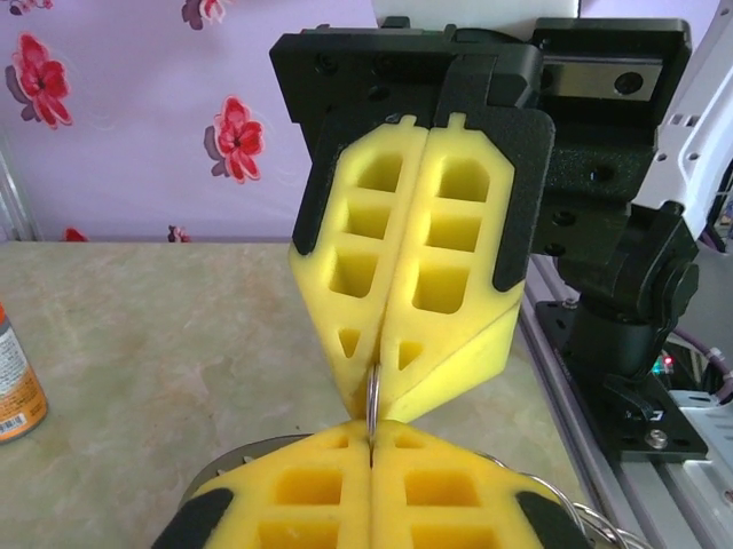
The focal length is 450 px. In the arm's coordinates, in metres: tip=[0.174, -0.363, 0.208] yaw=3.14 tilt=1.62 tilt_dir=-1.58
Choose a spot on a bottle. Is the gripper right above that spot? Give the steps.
Bottle: pixel (24, 406)
Spot straight below the gripper: (371, 414)
Offset right in the picture ~ -0.266 m
Offset up in the picture ~ 0.178 m
Picture right, in the arm's axes = (cos(yaw), sin(yaw)) = (cos(3.14), sin(3.14)) = (-1.000, 0.002)
Picture up, in the arm's axes = (-sin(yaw), cos(yaw)) = (-0.002, -1.000)
Move = offset right * picture right + offset up * picture up = -0.266 * (-1.000, 0.002) + 0.178 * (-0.002, -1.000) = (0.266, -0.179) m
Target = tip + move = (0.174, -0.363) + (0.266, -0.179) = (0.440, -0.542) m
Length of the move = sqrt(0.266**2 + (-0.179)**2) = 0.321 m
Lined up (within 0.02 m)? 0.321 >= 0.02, so no
